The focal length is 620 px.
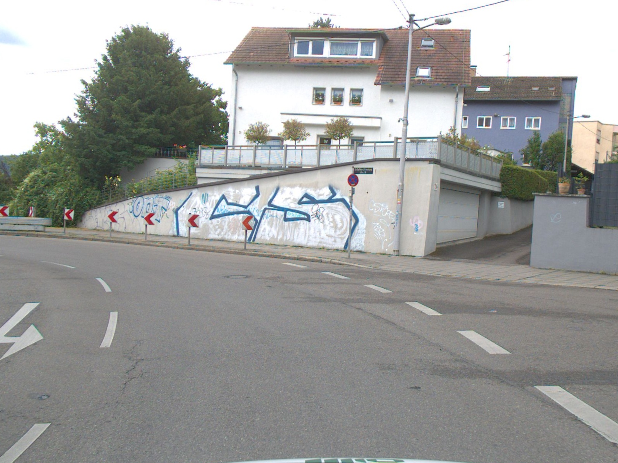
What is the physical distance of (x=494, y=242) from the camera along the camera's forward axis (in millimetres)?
27293

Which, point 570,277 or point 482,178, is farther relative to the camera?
point 482,178

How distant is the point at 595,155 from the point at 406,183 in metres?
65.4

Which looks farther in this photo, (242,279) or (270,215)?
(270,215)

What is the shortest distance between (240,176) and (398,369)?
77.7ft

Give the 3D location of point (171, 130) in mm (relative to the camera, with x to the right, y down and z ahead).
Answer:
(-8405, -5907, 38391)

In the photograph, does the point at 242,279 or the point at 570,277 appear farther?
the point at 570,277

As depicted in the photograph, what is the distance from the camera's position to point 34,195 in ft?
125

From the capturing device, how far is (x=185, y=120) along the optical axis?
39063 millimetres

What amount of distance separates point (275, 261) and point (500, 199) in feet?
48.5

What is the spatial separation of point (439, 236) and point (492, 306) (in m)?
11.7

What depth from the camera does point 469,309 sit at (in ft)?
35.1

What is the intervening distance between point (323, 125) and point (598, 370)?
88.7 ft

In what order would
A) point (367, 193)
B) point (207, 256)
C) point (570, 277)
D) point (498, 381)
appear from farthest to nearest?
point (367, 193)
point (207, 256)
point (570, 277)
point (498, 381)

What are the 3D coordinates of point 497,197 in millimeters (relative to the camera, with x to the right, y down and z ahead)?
(9393, -1632, 30946)

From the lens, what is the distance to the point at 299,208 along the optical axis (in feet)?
86.3

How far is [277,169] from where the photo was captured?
28.1 metres

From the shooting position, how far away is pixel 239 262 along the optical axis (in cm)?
2034

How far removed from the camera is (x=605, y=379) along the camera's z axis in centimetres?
608

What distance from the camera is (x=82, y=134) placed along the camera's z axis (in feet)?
116

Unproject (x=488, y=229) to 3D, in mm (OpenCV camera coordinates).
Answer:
(8525, -84, 29488)

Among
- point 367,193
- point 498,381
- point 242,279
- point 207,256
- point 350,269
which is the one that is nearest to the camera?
point 498,381

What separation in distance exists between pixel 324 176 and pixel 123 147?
16289 millimetres
